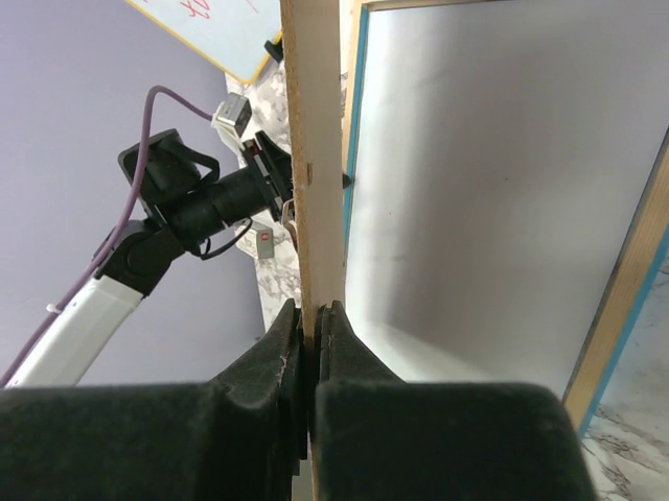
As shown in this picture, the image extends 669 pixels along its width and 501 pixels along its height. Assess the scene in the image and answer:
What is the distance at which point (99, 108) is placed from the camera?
2.426 ft

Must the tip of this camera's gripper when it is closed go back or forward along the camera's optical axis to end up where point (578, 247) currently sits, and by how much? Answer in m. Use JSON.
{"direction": "forward", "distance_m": 0.150}

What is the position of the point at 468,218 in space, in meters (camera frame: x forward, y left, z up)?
(0.378, -0.121, 0.032)

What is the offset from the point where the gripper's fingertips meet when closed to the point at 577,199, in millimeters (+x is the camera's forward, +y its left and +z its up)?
(144, -179, 58)

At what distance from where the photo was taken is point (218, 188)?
46.3 centimetres

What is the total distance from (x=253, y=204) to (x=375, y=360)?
40.8cm

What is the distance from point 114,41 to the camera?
74.6 cm

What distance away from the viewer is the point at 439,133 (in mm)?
389

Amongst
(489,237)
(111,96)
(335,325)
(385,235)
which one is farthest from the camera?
(111,96)

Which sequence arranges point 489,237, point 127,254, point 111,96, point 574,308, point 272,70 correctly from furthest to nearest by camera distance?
point 111,96 > point 272,70 > point 127,254 > point 489,237 > point 574,308

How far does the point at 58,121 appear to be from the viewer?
0.708 metres

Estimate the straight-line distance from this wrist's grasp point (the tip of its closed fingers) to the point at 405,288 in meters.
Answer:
0.333

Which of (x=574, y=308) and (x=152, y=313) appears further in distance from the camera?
(x=152, y=313)

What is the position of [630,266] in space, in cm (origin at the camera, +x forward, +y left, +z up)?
(27.2, -19.7, -0.9)

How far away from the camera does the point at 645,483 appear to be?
289mm

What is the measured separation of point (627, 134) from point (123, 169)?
439 mm

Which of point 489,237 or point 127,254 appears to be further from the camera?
point 127,254

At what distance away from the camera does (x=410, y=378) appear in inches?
19.27

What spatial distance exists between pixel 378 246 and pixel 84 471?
0.473 m

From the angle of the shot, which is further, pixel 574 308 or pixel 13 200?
pixel 13 200

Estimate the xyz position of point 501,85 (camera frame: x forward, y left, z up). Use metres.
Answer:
(0.328, -0.132, 0.136)

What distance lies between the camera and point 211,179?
0.469 metres

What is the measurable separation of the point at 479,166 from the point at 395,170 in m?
0.110

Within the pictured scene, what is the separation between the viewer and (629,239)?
270 mm

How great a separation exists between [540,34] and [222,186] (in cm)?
33.8

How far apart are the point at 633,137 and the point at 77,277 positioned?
82.4 cm

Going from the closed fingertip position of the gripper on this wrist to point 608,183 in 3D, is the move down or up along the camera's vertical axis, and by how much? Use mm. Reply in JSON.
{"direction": "up", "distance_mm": 67}
